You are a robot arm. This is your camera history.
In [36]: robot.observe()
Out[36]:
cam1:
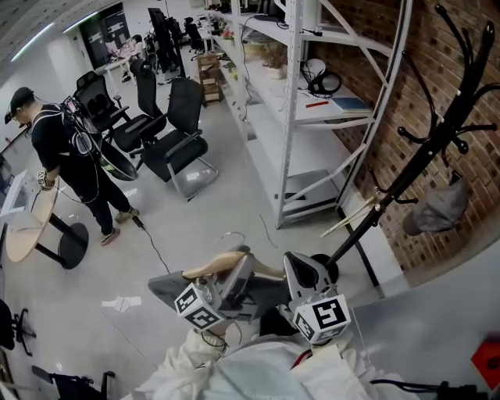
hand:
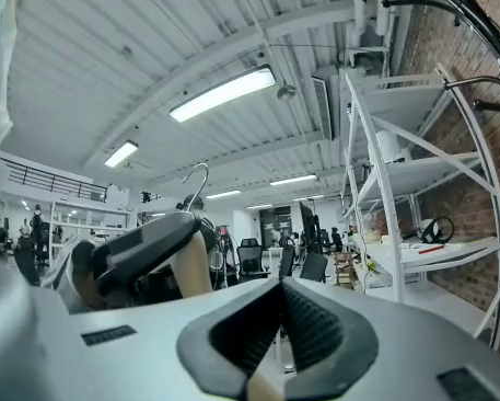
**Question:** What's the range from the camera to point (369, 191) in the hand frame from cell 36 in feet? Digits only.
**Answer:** 2.8

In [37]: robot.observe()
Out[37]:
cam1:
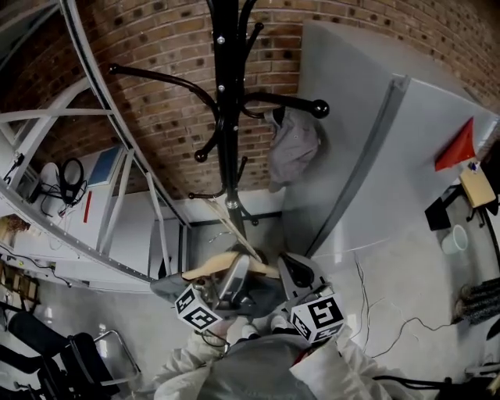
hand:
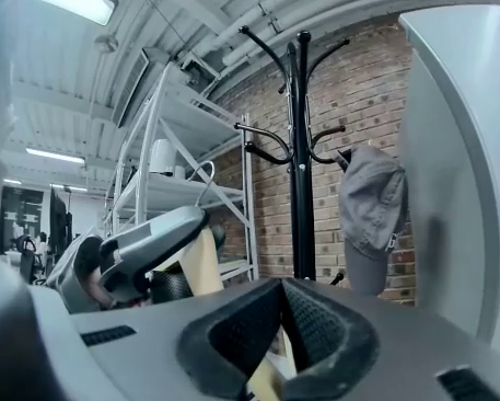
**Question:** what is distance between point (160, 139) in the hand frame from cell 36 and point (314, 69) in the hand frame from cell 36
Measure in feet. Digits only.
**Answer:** 9.1

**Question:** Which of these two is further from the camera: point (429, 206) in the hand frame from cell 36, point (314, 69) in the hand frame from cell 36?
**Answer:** point (314, 69) in the hand frame from cell 36

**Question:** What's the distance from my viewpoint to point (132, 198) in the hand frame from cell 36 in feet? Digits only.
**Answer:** 14.4

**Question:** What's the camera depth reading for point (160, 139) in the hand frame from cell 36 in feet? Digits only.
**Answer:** 9.4

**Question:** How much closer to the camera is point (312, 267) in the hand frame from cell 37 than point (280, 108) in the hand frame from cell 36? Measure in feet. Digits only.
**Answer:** 6.0

